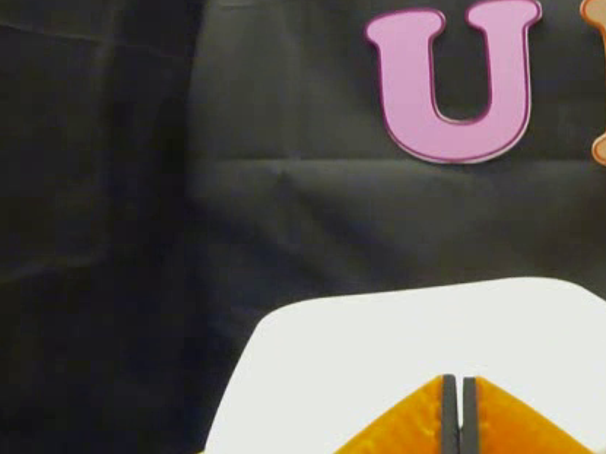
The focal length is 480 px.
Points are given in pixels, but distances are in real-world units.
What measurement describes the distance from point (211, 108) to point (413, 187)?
0.481 metres

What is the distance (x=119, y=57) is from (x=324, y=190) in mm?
473

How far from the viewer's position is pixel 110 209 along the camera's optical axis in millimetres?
759

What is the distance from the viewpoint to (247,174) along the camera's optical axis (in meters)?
0.943

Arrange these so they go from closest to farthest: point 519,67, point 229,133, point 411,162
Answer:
point 519,67 < point 411,162 < point 229,133

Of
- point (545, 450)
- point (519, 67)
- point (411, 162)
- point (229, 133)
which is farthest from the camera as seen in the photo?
point (229, 133)

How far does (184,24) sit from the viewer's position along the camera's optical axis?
0.883 metres

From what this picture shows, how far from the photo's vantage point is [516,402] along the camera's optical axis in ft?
0.408

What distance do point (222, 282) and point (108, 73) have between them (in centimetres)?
55.9

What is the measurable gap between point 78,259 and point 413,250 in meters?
0.575

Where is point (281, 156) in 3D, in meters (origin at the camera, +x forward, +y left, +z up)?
(0.897, 0.045, 0.151)

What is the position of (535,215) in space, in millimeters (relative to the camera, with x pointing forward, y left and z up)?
(657, -360, 15)

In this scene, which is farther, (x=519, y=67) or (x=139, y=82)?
(x=139, y=82)

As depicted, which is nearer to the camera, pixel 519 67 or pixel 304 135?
pixel 519 67

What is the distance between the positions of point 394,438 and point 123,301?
0.766 meters

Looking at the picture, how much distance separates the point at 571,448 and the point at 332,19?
2.843ft

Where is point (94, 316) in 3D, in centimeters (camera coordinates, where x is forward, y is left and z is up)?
(72.0, 36.4, -17.4)

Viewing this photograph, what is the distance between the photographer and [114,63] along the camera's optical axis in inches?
28.51

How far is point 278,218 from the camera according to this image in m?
0.934

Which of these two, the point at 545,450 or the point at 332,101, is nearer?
the point at 545,450

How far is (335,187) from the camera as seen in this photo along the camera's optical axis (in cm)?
84.9

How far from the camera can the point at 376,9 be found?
0.744 m

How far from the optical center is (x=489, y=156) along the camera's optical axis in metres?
0.677
